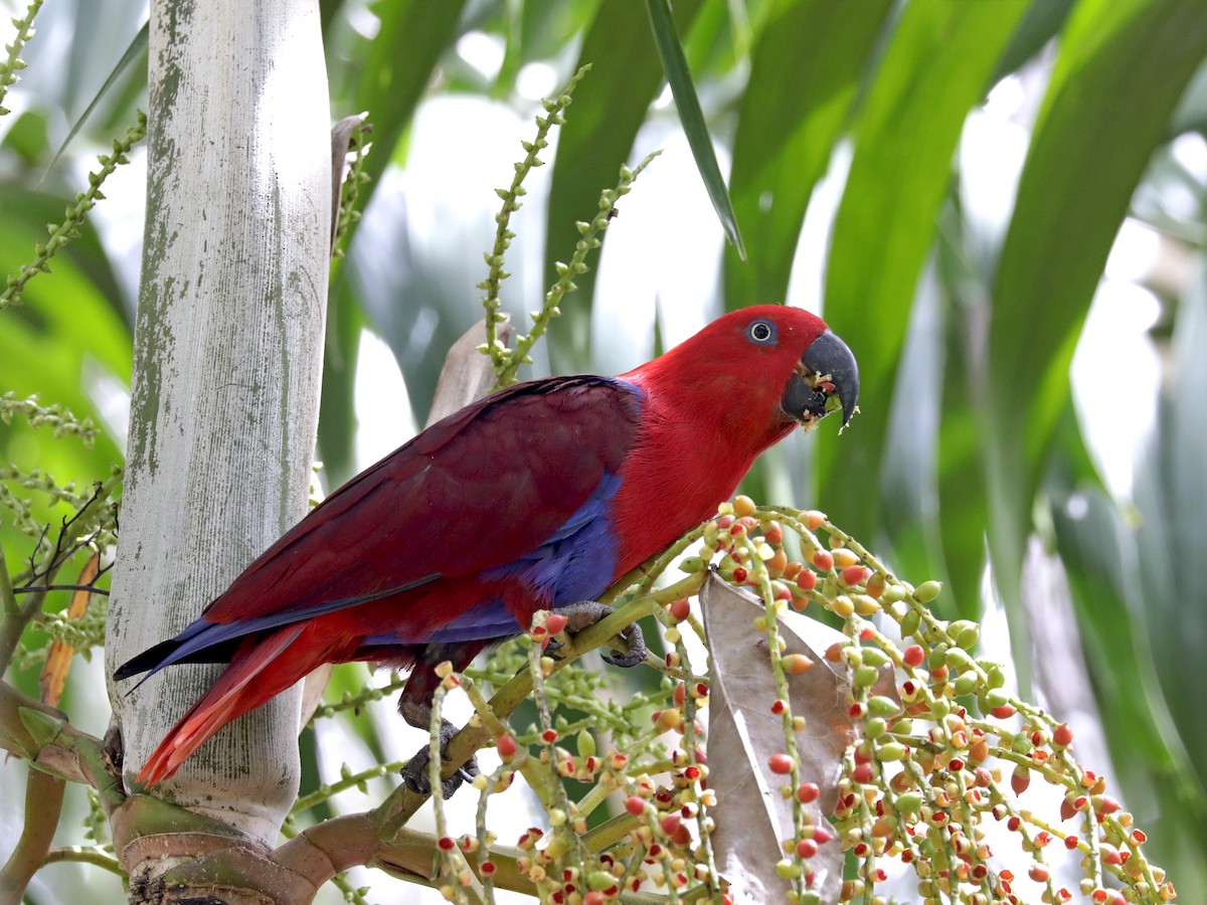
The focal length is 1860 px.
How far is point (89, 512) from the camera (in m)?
0.666
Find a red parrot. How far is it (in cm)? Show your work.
Position in the image: (508, 517)
Edge pixels: (140, 776), (840, 342)
Apparent size = sqrt((840 - 140)**2 + (776 - 342)**2) = 824 px
Real size ~ 33.0 cm
Depth = focal length * real size / apparent size = 1860 * 33.0 / 824 = 74.5 cm
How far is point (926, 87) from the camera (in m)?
0.856
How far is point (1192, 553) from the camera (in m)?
0.963
